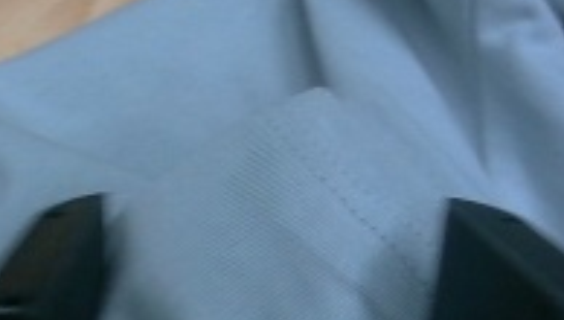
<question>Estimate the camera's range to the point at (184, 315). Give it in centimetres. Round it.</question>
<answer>approx. 9 cm</answer>
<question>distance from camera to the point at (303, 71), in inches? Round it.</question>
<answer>approx. 7 in</answer>
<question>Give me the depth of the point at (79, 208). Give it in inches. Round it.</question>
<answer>approx. 4 in</answer>
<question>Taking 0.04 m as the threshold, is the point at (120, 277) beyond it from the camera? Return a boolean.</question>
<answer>true</answer>
